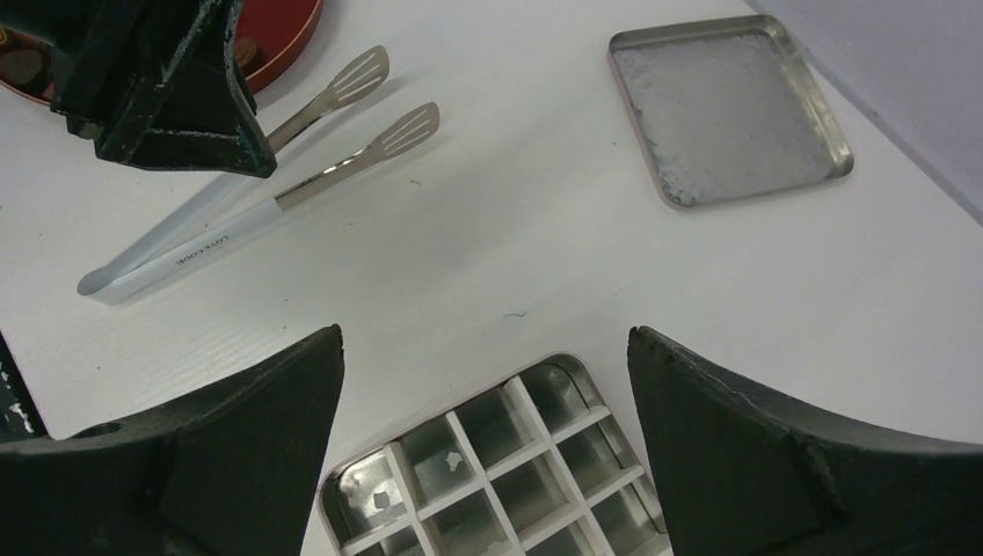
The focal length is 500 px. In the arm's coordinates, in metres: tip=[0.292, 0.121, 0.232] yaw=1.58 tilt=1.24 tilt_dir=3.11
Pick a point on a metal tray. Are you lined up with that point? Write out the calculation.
Metal tray: at (738, 132)
Where the gripper would land, going straight down: (457, 407)
Gap right in the image ~ 0.252 m
Gap up in the image ~ 0.245 m
Image right, in the arm's axes = (cos(yaw), sin(yaw)) = (cos(1.58), sin(1.58)) = (-0.009, 1.000)
Image up, in the arm's axes = (-sin(yaw), cos(yaw)) = (-1.000, -0.009)
Move = gap right * image right + gap up * image up = 0.252 * (-0.009, 1.000) + 0.245 * (-1.000, -0.009) = (-0.247, 0.250) m
New position = tip + move = (0.292, 0.121) + (-0.247, 0.250) = (0.045, 0.371) m
Distance to move = sqrt((-0.247)**2 + 0.250**2) = 0.351 m
Lined up (within 0.02 m)? 0.351 >= 0.02, so no
